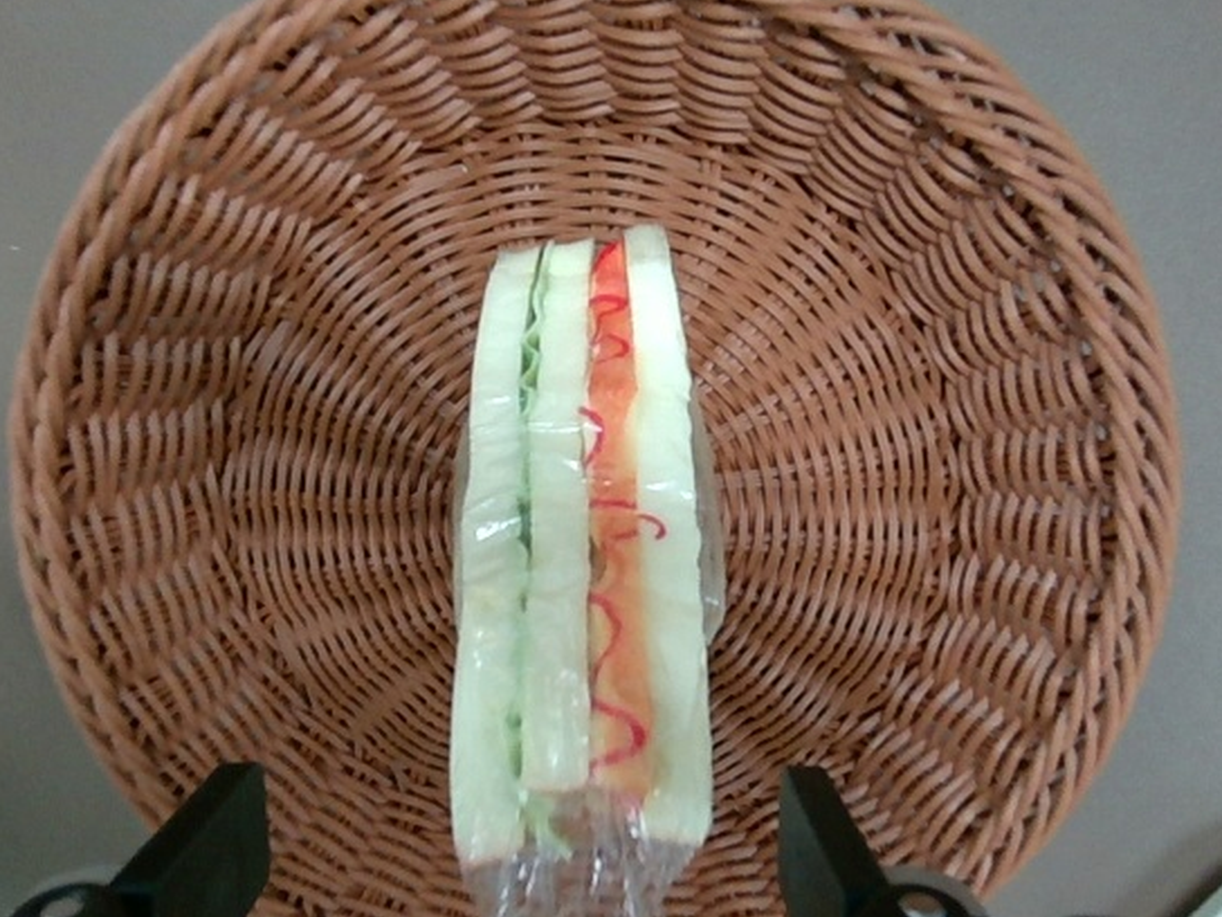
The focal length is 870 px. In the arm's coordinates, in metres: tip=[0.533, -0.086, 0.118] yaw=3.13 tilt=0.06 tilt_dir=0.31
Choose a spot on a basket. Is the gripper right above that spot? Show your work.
Basket: pixel (931, 365)
Spot straight below the gripper: (530, 778)
Error right in the picture ≈ 0.103 m
Error up in the picture ≈ 0.072 m
Picture right, in the arm's axes = (cos(yaw), sin(yaw)) = (cos(3.13), sin(3.13)) = (-1.000, 0.012)
Picture up, in the arm's axes = (-sin(yaw), cos(yaw)) = (-0.012, -1.000)
Move = error right × picture right + error up × picture up = 0.103 × (-1.000, 0.012) + 0.072 × (-0.012, -1.000) = (-0.104, -0.071) m
Goal = tip + move = (0.533, -0.086) + (-0.104, -0.071) = (0.429, -0.157) m
Distance to move = √((-0.104)² + (-0.071)²) = 0.126 m
Lined up (within 0.02 m)? 0.126 ≥ 0.02, so no
